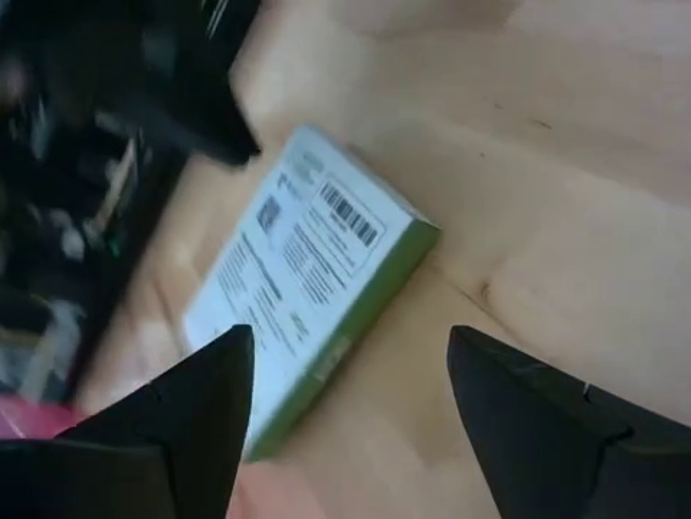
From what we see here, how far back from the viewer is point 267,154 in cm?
25.4

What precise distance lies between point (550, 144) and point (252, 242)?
0.388 ft

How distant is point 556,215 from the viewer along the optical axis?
0.427ft

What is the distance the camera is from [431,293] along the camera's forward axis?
0.497 feet

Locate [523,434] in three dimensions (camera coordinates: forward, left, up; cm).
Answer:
(7.8, -2.9, -2.9)

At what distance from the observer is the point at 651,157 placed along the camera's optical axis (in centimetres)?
11.7

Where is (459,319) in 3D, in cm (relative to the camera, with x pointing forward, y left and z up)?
(14.1, -3.4, -1.8)

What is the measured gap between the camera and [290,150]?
200 mm

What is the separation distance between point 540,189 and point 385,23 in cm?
12.2

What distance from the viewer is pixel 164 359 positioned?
0.897 feet

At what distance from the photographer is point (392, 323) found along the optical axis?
15.9 cm

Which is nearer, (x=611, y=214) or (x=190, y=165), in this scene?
(x=611, y=214)

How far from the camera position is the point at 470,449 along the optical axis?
0.13 metres

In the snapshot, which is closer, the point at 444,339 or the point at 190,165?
the point at 444,339

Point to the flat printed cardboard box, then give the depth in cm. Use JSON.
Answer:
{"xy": [314, 274], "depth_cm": 16.7}

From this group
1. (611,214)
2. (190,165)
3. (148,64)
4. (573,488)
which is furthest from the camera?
(190,165)

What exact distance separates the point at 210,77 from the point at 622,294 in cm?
15.8

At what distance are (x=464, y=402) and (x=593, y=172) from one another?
71 mm
